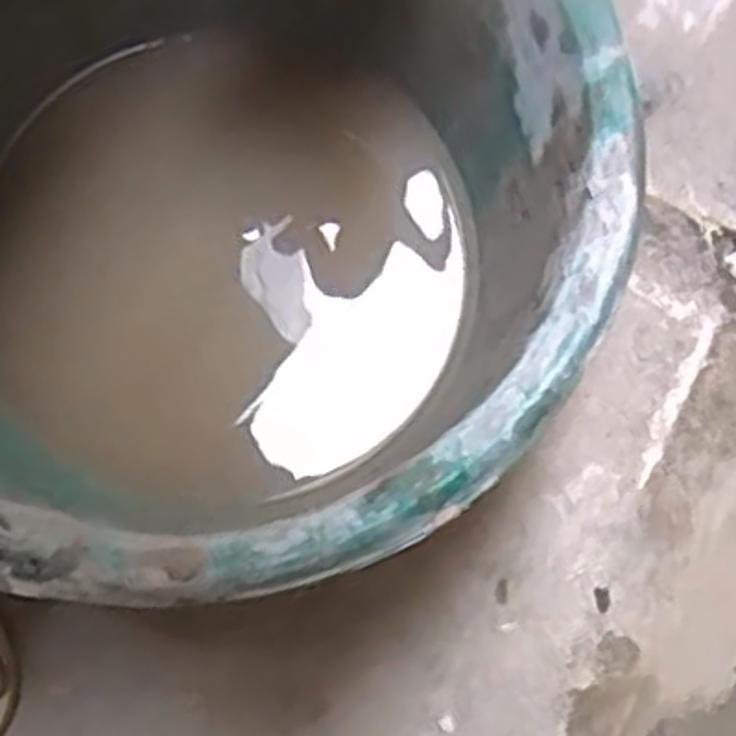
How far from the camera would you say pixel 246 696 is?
1.487 ft

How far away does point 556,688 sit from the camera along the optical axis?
0.445 metres

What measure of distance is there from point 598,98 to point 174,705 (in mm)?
280

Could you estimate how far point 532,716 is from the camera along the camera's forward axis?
0.442 m

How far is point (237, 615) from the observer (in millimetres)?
468

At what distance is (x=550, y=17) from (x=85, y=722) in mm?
313

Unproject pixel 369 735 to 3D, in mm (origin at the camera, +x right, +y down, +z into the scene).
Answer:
(1, 146, 448)

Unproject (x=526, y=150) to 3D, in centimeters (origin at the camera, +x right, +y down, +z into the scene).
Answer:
(5.3, -7.2, 38.9)

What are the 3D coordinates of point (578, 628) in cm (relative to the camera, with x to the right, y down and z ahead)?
(8.3, 10.4, 45.4)

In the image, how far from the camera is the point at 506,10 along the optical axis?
1.248ft

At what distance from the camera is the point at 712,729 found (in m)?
0.411

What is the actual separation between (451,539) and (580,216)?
183mm

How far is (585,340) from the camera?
0.316 meters

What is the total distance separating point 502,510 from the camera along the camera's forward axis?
1.546 ft

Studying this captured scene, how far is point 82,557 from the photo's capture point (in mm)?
301
